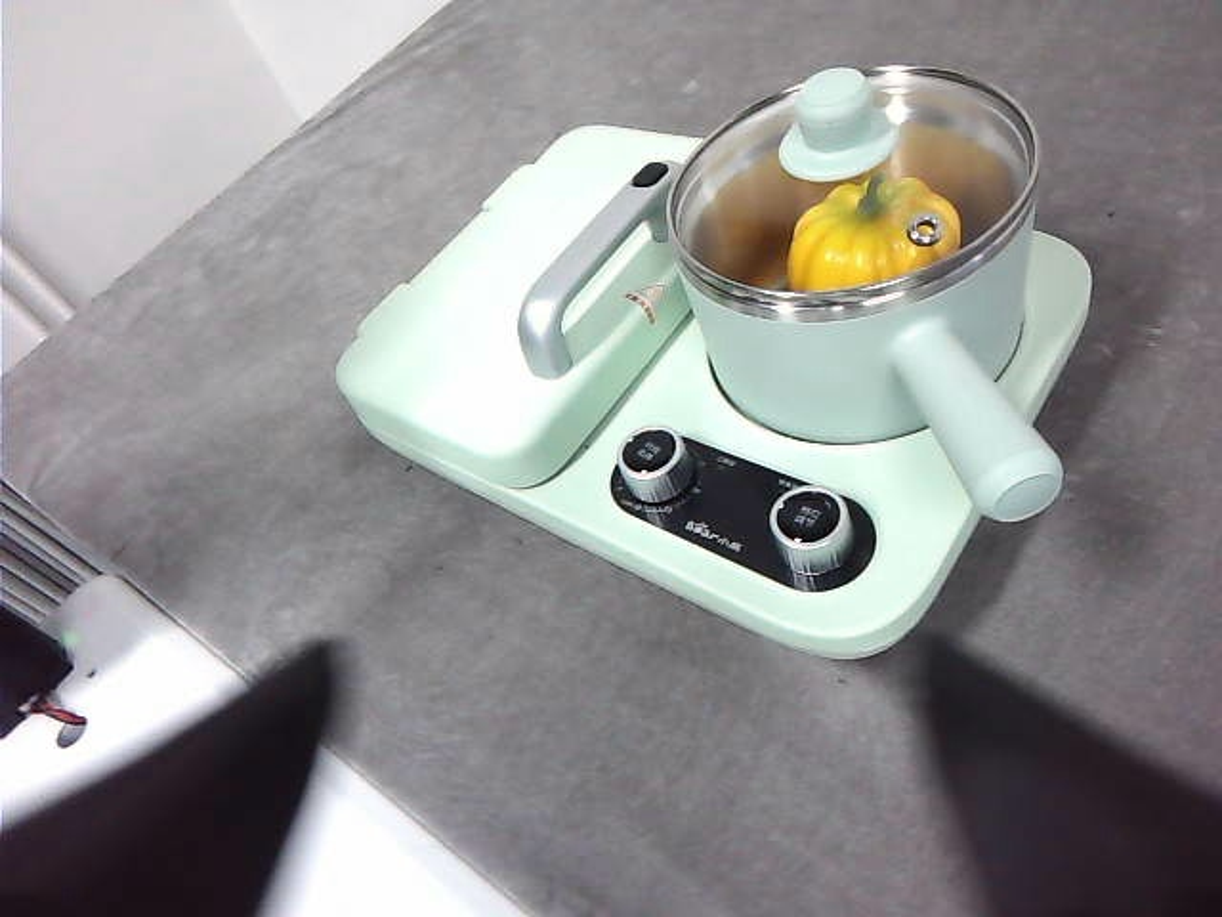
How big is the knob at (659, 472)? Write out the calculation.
Physical span ≈ 3.7 cm
Edges: (639, 430), (672, 497)
Span in pixels = √((672 - 639)² + (497 - 430)²) = 75 px
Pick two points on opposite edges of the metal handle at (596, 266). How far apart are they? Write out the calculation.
Physical span ≈ 13.1 cm
Edges: (528, 358), (673, 164)
Span in pixels = √((673 - 528)² + (358 - 164)²) = 242 px
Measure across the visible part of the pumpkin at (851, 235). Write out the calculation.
Physical span ≈ 7.9 cm
Edges: (788, 254), (951, 206)
Span in pixels = √((951 - 788)² + (254 - 206)²) = 170 px
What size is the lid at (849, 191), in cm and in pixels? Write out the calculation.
Physical span ≈ 15.2 cm
Edges: (675, 237), (1035, 142)
Span in pixels = √((1035 - 675)² + (237 - 142)²) = 372 px
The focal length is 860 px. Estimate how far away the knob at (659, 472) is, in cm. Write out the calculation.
Depth = focal length · physical span / span in pixels = 860 · 3.7 / 75 = 42.4 cm
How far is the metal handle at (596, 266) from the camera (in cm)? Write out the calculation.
Depth = focal length · physical span / span in pixels = 860 · 13.1 / 242 = 46.6 cm
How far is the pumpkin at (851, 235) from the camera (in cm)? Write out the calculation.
Depth = focal length · physical span / span in pixels = 860 · 7.9 / 170 = 40.0 cm
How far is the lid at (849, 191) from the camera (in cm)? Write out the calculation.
Depth = focal length · physical span / span in pixels = 860 · 15.2 / 372 = 35.1 cm
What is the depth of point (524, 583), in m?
0.475
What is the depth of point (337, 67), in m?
1.434
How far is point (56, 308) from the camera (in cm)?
137.1
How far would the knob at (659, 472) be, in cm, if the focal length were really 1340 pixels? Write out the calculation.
Depth = focal length · physical span / span in pixels = 1340 · 3.7 / 75 = 66.1 cm
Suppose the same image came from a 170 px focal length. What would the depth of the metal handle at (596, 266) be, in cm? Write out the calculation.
Depth = focal length · physical span / span in pixels = 170 · 13.1 / 242 = 9.2 cm
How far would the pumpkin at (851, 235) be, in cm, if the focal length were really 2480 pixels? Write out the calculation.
Depth = focal length · physical span / span in pixels = 2480 · 7.9 / 170 = 115.2 cm
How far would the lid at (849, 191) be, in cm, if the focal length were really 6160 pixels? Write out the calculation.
Depth = focal length · physical span / span in pixels = 6160 · 15.2 / 372 = 251.7 cm
